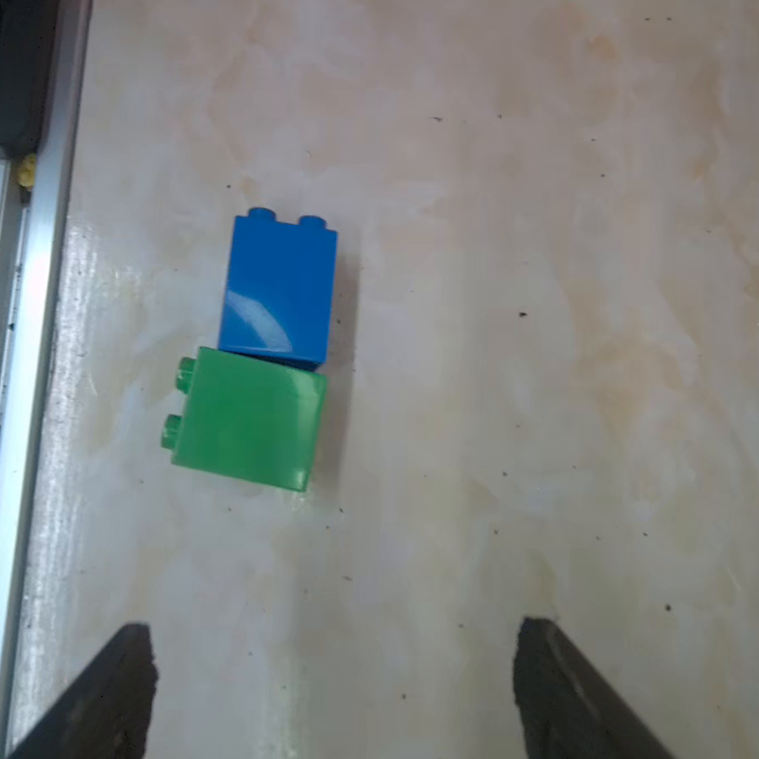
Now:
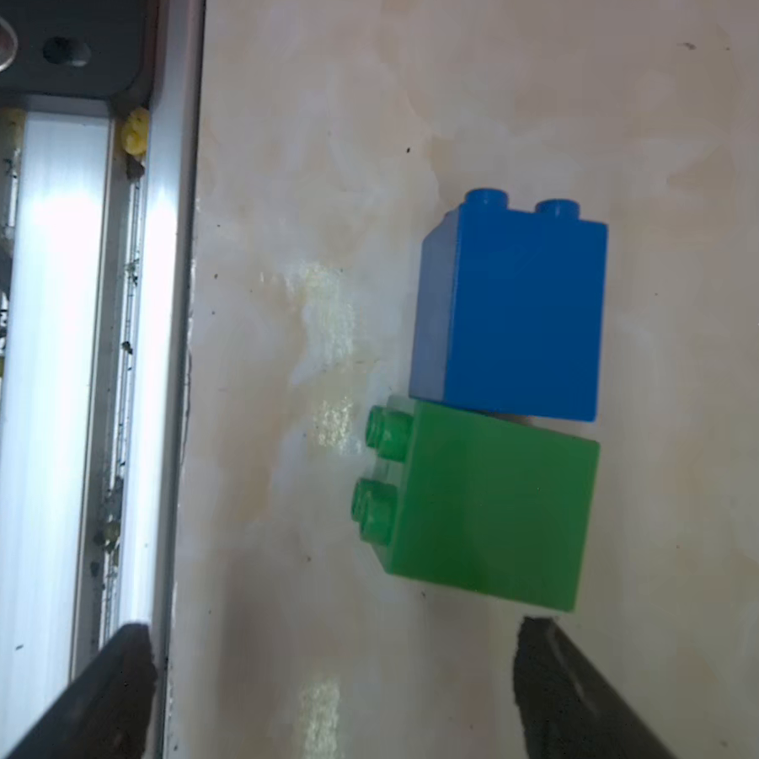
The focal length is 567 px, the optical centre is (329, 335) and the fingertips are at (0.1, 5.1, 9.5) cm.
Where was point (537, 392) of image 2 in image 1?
[283, 342]
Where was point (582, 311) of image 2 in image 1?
[316, 287]
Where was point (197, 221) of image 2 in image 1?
[68, 234]
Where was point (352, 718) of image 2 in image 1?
[170, 600]
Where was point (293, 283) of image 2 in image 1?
[140, 279]
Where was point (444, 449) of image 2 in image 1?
[214, 380]
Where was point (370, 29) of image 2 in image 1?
[203, 102]
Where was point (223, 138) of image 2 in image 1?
[91, 175]
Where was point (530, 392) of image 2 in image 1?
[279, 342]
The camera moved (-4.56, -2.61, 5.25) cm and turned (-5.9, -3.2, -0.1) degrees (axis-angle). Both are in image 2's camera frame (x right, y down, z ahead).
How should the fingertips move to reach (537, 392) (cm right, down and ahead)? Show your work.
In image 1: (283, 342)
Lens distortion: small
With the camera's turn undone = (283, 342) rotated by (5.9, 3.2, 0.1) degrees = (315, 283)
Disparity in x = 315 - 537 = -222 px
Pixels from centre = 315 - 329 = -14 px
Depth = (focal length * move right - pixels from centre * move ahead) / disparity = (567 * (-4.56) - (-14) * 5.25) / (-222) = (-2585.52 - (-73.5)) / (-222) = -2512.02 / (-222) = 11.3 cm
Right of the camera = (x - centre x) * depth / focal length = (537 - 329) * 11.3 / 567 = 4.1 cm
Down from the camera = (y - centre y) * depth / focal length = (392 - 335) * 11.3 / 567 = 1.1 cm
Offset = (right, down, depth) - fingertips = (4.1, 1.1, 11.3) - (0.1, 5.1, 9.5) = (4.0, -4.0, 1.8) cm
Between the fingers? no
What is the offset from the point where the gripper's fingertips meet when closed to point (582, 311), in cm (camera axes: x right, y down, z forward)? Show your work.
In image 1: (316, 287)
Lens distortion: small
With the camera's turn undone = (316, 287) rotated by (5.9, 3.2, 0.1) degrees = (348, 227)
Disparity in x = 348 - 582 = -234 px
Pixels from centre = 348 - 329 = 19 px
Depth = (focal length * move right - pixels from centre * move ahead) / disparity = (567 * (-4.56) - 19 * 5.25) / (-234) = (-2585.52 - 99.75) / (-234) = -2685.27 / (-234) = 11.5 cm
Right of the camera = (x - centre x) * depth / focal length = (582 - 329) * 11.5 / 567 = 5.1 cm
Down from the camera = (y - centre y) * depth / focal length = (311 - 335) * 11.5 / 567 = -0.5 cm
Offset = (right, down, depth) - fingertips = (5.1, -0.5, 11.5) - (0.1, 5.1, 9.5) = (5.0, -5.6, 2.0) cm
Between the fingers? no
